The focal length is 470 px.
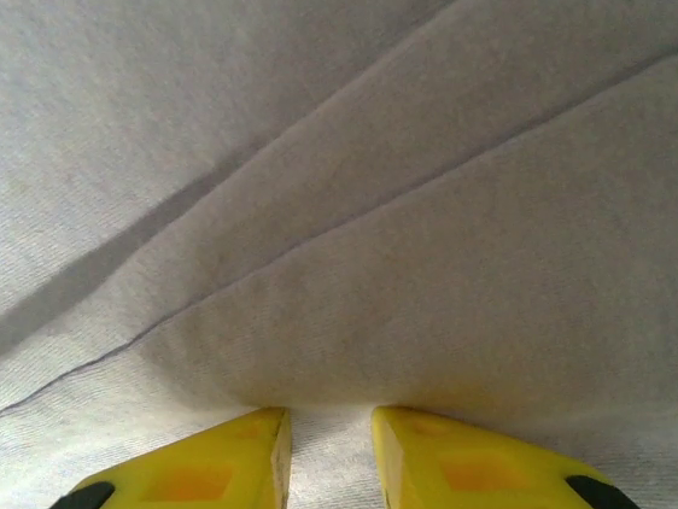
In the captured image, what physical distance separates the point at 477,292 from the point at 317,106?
37 mm

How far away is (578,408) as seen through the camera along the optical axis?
7.8 cm

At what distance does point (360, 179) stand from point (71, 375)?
0.077m

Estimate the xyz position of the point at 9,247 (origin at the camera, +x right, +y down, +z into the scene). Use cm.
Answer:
(-6.1, -0.1, 8.5)

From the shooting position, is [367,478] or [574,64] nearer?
[574,64]

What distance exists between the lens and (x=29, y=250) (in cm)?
8.5

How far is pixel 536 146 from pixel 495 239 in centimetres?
1.4

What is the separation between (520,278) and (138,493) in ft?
0.201

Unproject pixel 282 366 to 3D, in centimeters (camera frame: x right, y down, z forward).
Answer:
(-1.0, 2.0, 8.3)

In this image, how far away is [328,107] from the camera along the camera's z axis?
0.065 m

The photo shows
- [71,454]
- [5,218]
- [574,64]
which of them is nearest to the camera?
[574,64]

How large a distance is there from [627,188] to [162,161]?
6.7 cm

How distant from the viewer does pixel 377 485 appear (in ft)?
0.334

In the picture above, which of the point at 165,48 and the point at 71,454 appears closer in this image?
the point at 165,48

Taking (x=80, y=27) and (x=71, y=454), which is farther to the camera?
(x=71, y=454)

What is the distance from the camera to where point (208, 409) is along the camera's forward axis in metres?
0.097

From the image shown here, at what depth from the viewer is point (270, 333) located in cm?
8.2

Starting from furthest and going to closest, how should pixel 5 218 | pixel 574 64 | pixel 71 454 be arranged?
pixel 71 454, pixel 5 218, pixel 574 64

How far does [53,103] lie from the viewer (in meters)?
0.070

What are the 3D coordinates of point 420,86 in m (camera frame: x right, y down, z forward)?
(0.011, -0.022, 0.061)

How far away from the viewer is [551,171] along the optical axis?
6.4 centimetres

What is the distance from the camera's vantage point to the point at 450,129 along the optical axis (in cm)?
6.3

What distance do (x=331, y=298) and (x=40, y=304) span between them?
0.204ft
